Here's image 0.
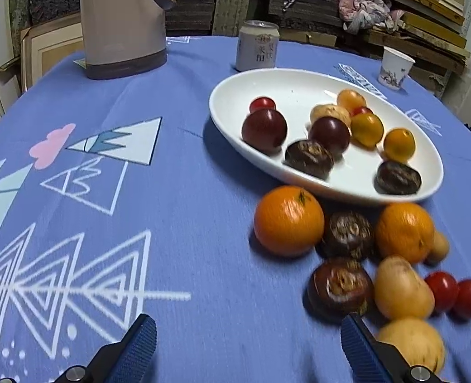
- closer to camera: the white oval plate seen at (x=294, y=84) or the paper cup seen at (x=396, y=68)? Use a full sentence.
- Looking at the white oval plate seen at (x=294, y=84) and the paper cup seen at (x=396, y=68), the camera sits closer to the white oval plate.
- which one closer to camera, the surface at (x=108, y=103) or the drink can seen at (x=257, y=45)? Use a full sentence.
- When the surface at (x=108, y=103) and the drink can seen at (x=257, y=45) are compared by distance to the camera, the closer is the surface at (x=108, y=103).
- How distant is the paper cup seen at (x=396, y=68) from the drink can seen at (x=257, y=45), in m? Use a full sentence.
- The 3D distance between the drink can seen at (x=257, y=45) and the paper cup seen at (x=396, y=68) comes to 0.309 m.
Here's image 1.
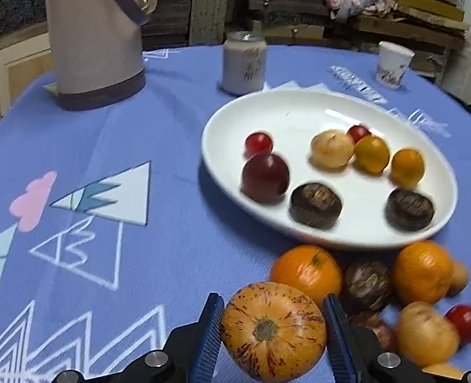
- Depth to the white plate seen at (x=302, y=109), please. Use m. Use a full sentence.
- Along the camera's viewing axis, the white plate seen at (x=302, y=109) is 0.377 m out.
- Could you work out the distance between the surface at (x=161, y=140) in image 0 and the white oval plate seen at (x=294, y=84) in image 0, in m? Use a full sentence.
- The distance from the surface at (x=161, y=140) in image 0 to the white oval plate seen at (x=294, y=84) in image 0 is 0.203 m.
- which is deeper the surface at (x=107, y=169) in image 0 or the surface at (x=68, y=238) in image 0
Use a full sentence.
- Ranking the surface at (x=107, y=169) in image 0 and the surface at (x=68, y=238) in image 0 by depth, the farther comes out as the surface at (x=107, y=169) in image 0.
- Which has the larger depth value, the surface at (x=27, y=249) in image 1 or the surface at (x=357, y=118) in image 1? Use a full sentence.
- Measured from the camera, the farther of the surface at (x=27, y=249) in image 1 and the surface at (x=357, y=118) in image 1 is the surface at (x=357, y=118) in image 1.
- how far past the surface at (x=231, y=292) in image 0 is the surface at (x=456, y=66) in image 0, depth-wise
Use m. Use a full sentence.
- Taking the surface at (x=231, y=292) in image 0 as the reference, the surface at (x=456, y=66) in image 0 is farther away by 1.017 m.
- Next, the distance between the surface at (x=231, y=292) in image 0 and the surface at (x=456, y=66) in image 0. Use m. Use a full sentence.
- The Euclidean distance from the surface at (x=231, y=292) in image 0 to the surface at (x=456, y=66) in image 0 measures 1.882 m.
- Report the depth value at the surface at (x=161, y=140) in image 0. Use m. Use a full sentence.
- The surface at (x=161, y=140) in image 0 appears at a camera distance of 0.272 m.
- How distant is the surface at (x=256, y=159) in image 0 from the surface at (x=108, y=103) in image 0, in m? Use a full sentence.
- The estimated distance from the surface at (x=256, y=159) in image 0 to the surface at (x=108, y=103) in image 0 is 0.251 m.
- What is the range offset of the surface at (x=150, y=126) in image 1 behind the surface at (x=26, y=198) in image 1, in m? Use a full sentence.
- From the viewpoint, the surface at (x=150, y=126) in image 1 is farther than the surface at (x=26, y=198) in image 1 by approximately 0.101 m.
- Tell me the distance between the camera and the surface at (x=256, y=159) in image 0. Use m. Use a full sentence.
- The photo places the surface at (x=256, y=159) in image 0 at a depth of 0.206 m.
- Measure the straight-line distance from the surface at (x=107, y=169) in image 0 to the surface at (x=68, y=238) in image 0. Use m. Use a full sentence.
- The straight-line distance between the surface at (x=107, y=169) in image 0 and the surface at (x=68, y=238) in image 0 is 0.079 m.
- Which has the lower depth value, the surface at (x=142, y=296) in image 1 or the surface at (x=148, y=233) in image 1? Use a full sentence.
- Between the surface at (x=148, y=233) in image 1 and the surface at (x=142, y=296) in image 1, the nearer to the camera turns out to be the surface at (x=142, y=296) in image 1.
